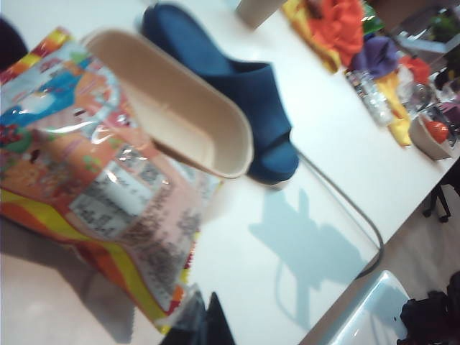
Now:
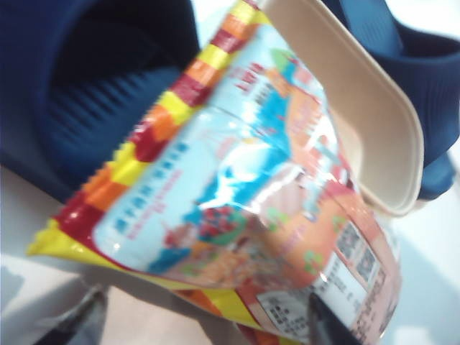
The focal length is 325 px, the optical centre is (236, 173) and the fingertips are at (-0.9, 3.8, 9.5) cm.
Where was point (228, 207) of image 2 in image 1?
[15, 125]
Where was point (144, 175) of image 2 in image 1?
out of view
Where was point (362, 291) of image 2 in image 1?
[147, 190]
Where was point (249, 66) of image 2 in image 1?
[49, 60]
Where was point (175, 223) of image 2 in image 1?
out of view
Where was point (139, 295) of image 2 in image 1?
out of view
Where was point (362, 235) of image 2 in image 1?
[141, 153]
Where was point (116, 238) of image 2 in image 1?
out of view
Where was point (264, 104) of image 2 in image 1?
[56, 76]
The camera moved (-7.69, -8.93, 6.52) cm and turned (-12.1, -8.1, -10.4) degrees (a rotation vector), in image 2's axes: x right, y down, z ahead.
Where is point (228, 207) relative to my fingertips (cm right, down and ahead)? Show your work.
Same point in image 1: (15, 125)
Lens distortion: small
Without the rotation = (15, 125) rotated by (12.1, 8.1, 10.4) degrees = (83, 23)
Disparity in y = 23 − 207 = -184 px
Pixels from centre = 23 − 173 = -150 px
Depth = (focal length × move down − pixels from centre × move ahead) / disparity = (325 × (-8.93) − (-150) × 6.52) / (-184) = (-2902.25 − (-978)) / (-184) = -1924.25 / (-184) = 10.5 cm
Right of the camera = (x − centre x) × depth / focal length = (228 − 236) × 10.5 / 325 = -0.3 cm
Down from the camera = (y − centre y) × depth / focal length = (207 − 173) × 10.5 / 325 = 1.1 cm
Offset = (right, down, depth) − fingertips = (-0.3, 1.1, 10.5) − (-0.9, 3.8, 9.5) = (0.6, -2.7, 1.0) cm
Between the fingers? no
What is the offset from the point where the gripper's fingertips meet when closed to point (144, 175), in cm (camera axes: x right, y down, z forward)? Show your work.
Same point in image 1: out of view, so can't triangulate
Depth by eye ≈ 10.5 cm
Right of the camera = (x − centre x) × depth / focal length = (144 − 236) × 10.5 / 325 = -3.0 cm
Down from the camera = (y − centre y) × depth / focal length = (175 − 173) × 10.5 / 325 = 0.1 cm
Offset = (right, down, depth) − fingertips = (-3.0, 0.1, 10.5) − (-0.9, 3.8, 9.5) = (-2.1, -3.7, 1.0) cm
Between the fingers? no
